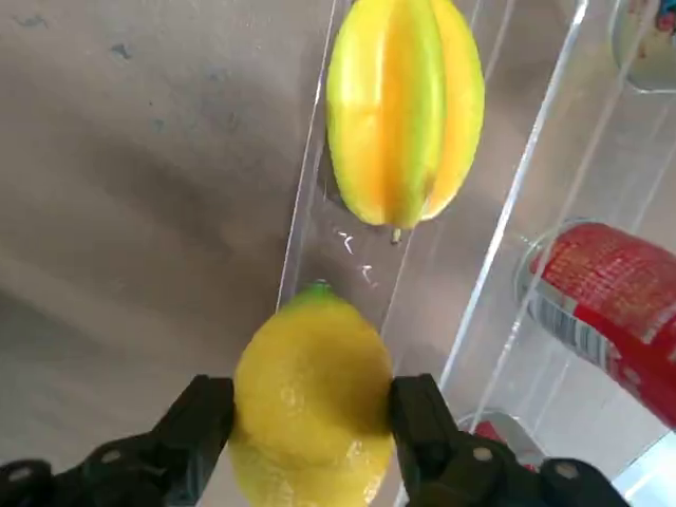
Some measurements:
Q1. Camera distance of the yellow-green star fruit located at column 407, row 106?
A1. Close to 15.7 centimeters.

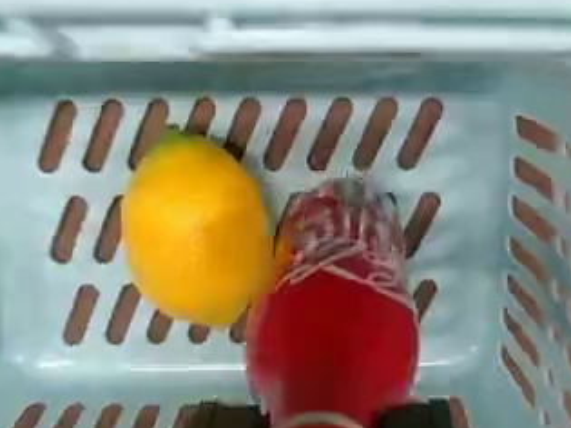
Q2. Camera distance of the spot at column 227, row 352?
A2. Close to 37.9 centimeters.

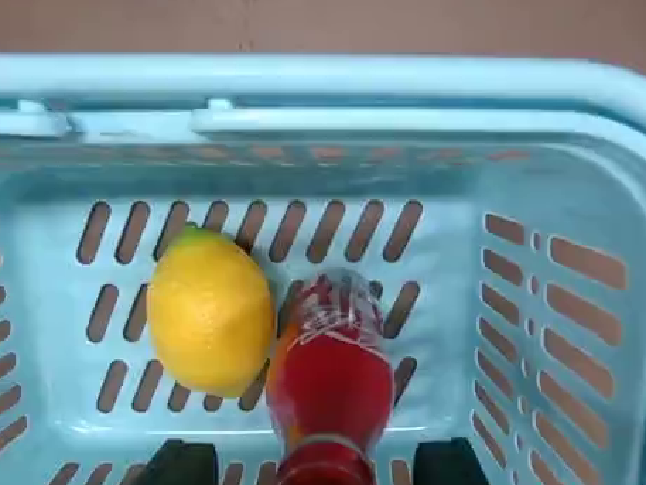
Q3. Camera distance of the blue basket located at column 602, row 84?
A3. Close to 12.6 centimeters.

